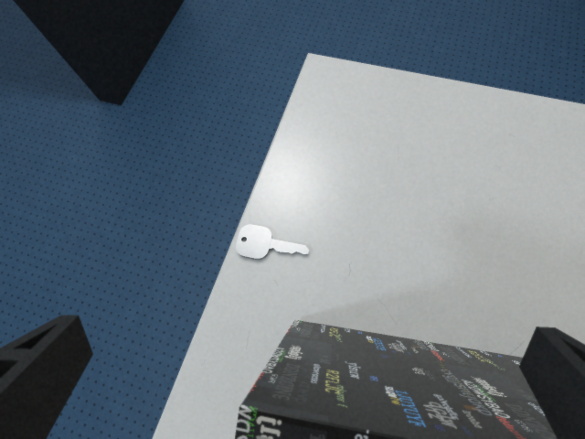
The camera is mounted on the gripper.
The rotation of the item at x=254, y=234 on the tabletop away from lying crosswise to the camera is 13°.
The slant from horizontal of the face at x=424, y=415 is 74°.
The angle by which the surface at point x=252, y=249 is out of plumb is 90°.
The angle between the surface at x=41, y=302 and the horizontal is 0°.
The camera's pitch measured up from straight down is 22°.
